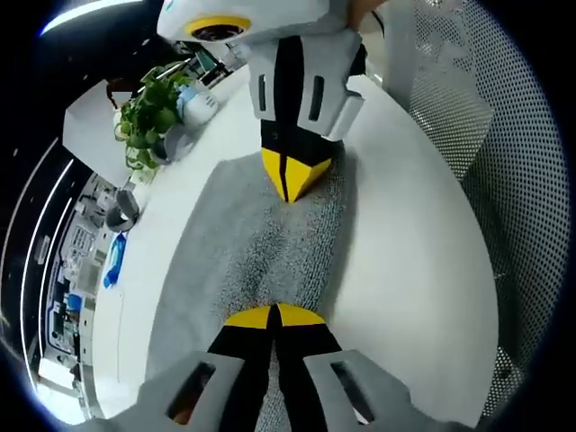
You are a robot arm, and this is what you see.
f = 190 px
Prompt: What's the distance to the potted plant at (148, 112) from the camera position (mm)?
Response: Approx. 405mm.

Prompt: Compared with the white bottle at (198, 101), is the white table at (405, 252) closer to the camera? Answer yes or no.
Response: Yes.

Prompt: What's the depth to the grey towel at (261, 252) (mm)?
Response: Approx. 146mm.

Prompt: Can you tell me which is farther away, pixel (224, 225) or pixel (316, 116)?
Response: Pixel (224, 225).

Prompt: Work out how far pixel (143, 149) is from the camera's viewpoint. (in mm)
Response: Approx. 479mm.

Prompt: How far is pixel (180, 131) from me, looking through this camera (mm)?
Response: Approx. 436mm.

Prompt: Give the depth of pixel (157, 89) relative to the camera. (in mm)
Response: Approx. 395mm.

